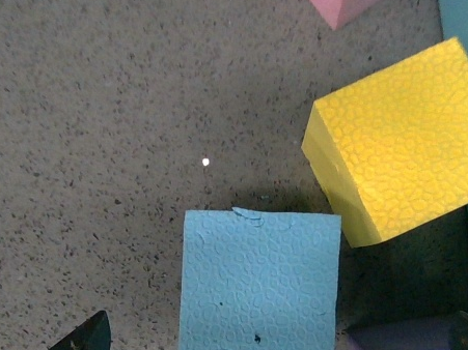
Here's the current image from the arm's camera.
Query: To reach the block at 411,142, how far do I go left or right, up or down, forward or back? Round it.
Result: Right: 5 centimetres; up: 2 centimetres; forward: 7 centimetres
